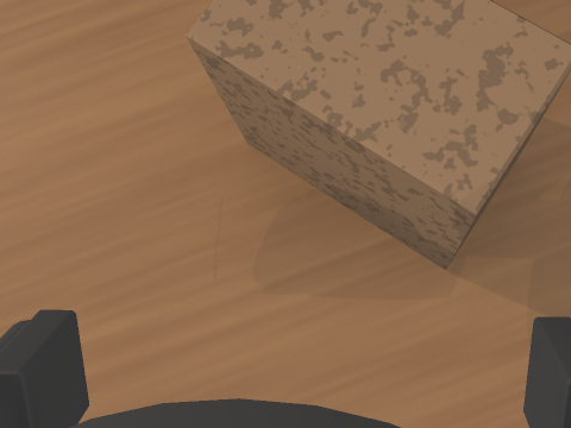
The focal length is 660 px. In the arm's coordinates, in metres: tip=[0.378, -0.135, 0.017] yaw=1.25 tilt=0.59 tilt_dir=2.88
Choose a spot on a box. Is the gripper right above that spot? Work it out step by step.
Box: at (387, 101)
Where the gripper would land: (324, 367)
Offset right in the image ≈ 0.016 m
Offset up in the image ≈ 0.047 m
Image right, in the arm's axes = (cos(yaw), sin(yaw)) = (cos(1.25), sin(1.25)) = (0.315, 0.949)
Image up, in the arm's axes = (-sin(yaw), cos(yaw)) = (-0.949, 0.315)
Move = offset right × image right + offset up × image up = 0.016 × (0.315, 0.949) + 0.047 × (-0.949, 0.315) = (-0.040, 0.030) m
Goal = tip + move = (0.378, -0.135) + (-0.040, 0.030) = (0.338, -0.105) m
Length of the move = √((-0.040)² + 0.030²) = 0.050 m
Lined up (within 0.02 m)? 0.050 ≥ 0.02, so no
